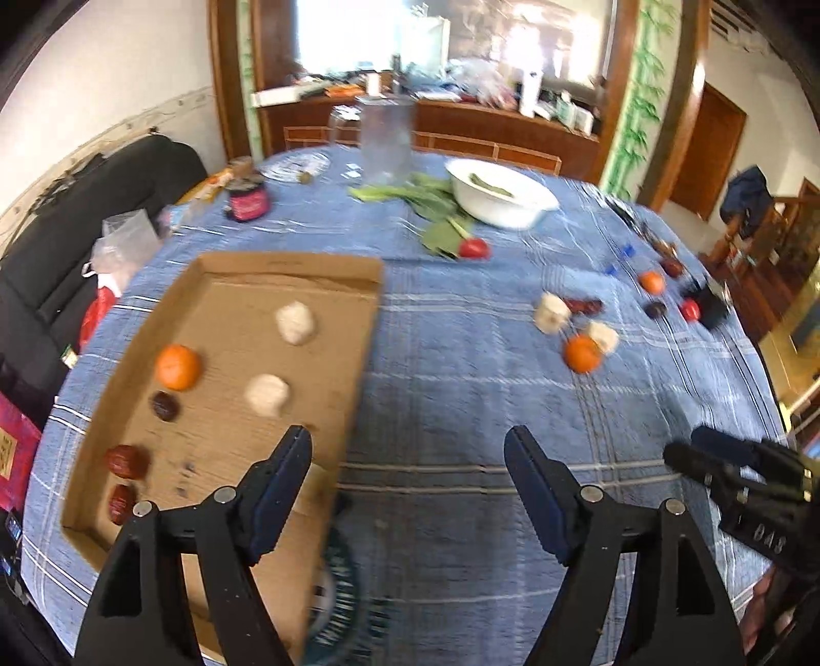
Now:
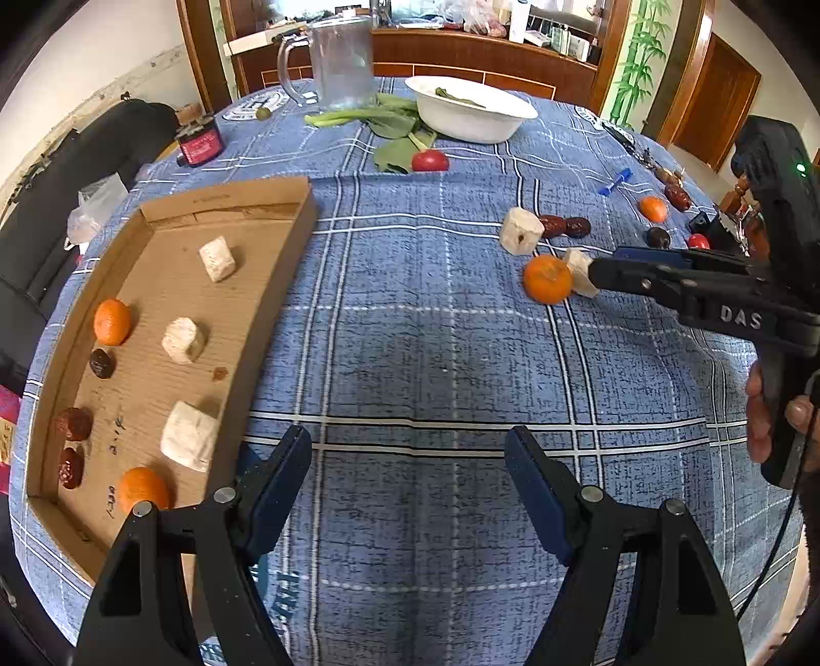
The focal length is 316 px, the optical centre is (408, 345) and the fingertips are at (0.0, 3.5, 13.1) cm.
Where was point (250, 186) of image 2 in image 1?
[323, 258]
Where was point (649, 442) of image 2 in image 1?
[654, 474]
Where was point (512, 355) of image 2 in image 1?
[551, 414]
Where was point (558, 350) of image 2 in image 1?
[583, 409]
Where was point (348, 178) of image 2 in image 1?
[407, 260]
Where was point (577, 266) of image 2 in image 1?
[595, 339]
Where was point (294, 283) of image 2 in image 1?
[370, 352]
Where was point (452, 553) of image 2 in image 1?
[519, 565]
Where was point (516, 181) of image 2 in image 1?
[542, 267]
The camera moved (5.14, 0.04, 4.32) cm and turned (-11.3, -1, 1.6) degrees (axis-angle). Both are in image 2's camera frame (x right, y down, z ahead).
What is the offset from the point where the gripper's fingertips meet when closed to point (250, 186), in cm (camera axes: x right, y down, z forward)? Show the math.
In image 1: (323, 258)
Lens distortion: too large to triangulate
Depth by eye ≈ 20.0 cm
Right of the camera ≈ -12.3 cm
Down from the camera ≈ -12.3 cm
Offset = (right, down, depth) - fingertips = (-12.3, -12.3, 20.0) - (0.0, 3.5, 13.1) = (-12.3, -15.8, 6.9) cm
Between the fingers? no
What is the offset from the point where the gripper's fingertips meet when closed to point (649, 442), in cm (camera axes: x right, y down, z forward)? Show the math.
In image 1: (654, 474)
Lens distortion: too large to triangulate
Depth by eye ≈ 14.9 cm
Right of the camera ≈ 15.1 cm
Down from the camera ≈ 6.2 cm
Offset = (right, down, depth) - fingertips = (15.1, 6.2, 14.9) - (0.0, 3.5, 13.1) = (15.1, 2.7, 1.8) cm
Between the fingers? no
